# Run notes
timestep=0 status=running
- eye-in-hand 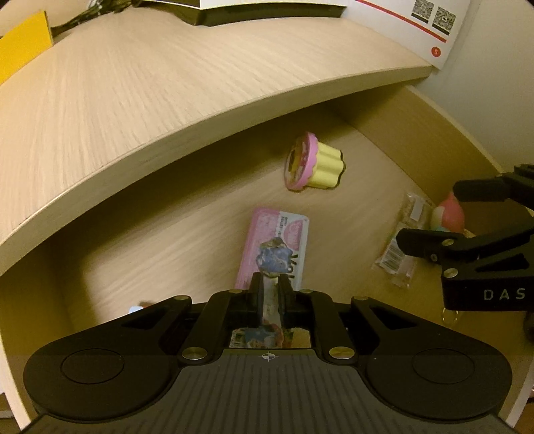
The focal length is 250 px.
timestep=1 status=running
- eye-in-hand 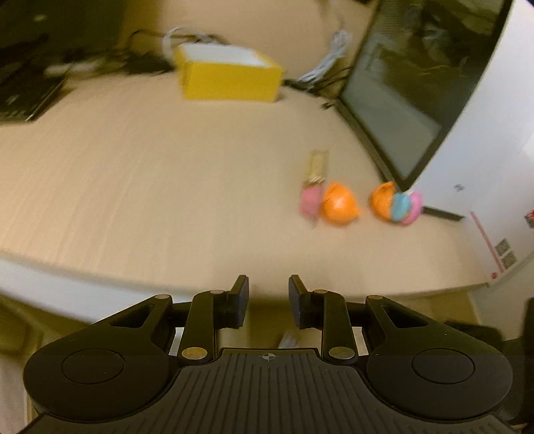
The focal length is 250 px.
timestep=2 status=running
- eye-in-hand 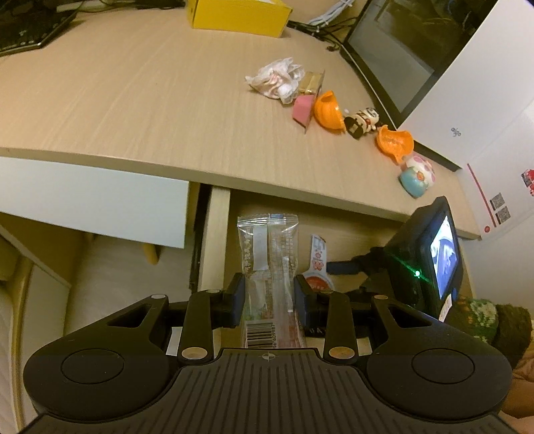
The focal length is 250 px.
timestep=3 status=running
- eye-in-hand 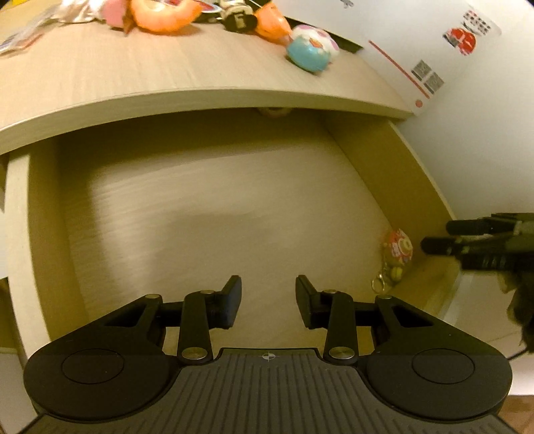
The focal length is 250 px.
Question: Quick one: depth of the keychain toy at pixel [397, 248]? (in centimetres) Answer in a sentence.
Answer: I'd say 31.9 cm.

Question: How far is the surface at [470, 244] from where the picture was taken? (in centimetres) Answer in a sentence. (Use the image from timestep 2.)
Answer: It's roughly 35.1 cm from the lens.

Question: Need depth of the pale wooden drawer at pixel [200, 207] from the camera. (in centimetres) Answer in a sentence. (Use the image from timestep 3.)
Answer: The camera is 24.0 cm from the pale wooden drawer at pixel [200, 207].

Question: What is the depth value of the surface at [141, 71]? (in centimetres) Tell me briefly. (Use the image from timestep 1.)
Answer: Maybe 43.9 cm.

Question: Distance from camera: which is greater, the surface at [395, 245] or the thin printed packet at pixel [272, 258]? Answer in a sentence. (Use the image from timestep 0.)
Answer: It would be the surface at [395, 245].

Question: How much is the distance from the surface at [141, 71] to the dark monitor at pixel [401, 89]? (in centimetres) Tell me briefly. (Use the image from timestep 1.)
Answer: About 53.4 cm.

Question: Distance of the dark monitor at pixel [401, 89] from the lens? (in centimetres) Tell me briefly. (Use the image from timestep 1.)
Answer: 31.3 cm or so.

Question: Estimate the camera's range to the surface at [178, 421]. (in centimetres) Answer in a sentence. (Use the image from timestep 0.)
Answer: I'd estimate 3.5 cm.

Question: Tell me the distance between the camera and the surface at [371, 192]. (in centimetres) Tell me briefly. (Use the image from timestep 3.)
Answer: Somewhere near 37.6 cm.

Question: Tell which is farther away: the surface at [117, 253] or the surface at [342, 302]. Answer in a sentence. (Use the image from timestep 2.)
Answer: That would be the surface at [117, 253].

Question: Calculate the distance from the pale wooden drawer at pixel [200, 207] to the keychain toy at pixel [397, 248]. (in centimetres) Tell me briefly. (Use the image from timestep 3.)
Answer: Somewhere around 26.5 cm.

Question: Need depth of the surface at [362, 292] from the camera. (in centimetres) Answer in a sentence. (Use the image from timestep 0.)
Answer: That's 18.8 cm.

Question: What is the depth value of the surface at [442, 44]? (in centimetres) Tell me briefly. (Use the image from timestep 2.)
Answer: Roughly 20.1 cm from the viewpoint.

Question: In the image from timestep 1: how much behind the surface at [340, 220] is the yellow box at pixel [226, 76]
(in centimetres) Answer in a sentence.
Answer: The gap is 10.1 cm.

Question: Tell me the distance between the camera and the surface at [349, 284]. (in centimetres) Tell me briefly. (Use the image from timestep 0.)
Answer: Roughly 19.0 cm from the viewpoint.

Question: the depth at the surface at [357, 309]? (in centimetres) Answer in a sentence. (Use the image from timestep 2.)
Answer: I'd say 9.0 cm.

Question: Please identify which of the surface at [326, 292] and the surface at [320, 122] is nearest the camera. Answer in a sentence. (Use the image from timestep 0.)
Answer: The surface at [326, 292] is closer.

